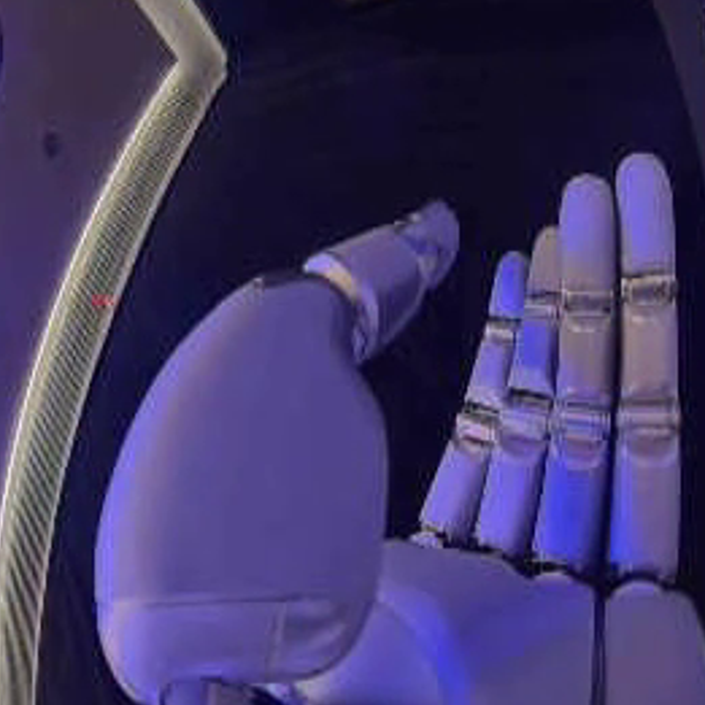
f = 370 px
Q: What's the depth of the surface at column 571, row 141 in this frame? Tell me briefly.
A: The surface at column 571, row 141 sits 56.5 cm from the camera.
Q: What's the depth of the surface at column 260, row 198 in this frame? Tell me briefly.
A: The surface at column 260, row 198 sits 93.0 cm from the camera.
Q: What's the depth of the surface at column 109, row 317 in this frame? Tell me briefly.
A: The surface at column 109, row 317 sits 109.1 cm from the camera.
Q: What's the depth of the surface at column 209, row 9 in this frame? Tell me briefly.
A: The surface at column 209, row 9 sits 118.4 cm from the camera.
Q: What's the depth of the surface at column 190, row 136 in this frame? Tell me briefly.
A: The surface at column 190, row 136 sits 125.6 cm from the camera.
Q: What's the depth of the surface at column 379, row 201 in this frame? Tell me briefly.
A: The surface at column 379, row 201 sits 74.2 cm from the camera.
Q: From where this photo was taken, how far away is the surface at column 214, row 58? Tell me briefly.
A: From the viewpoint of this photo, the surface at column 214, row 58 is 127.6 cm away.
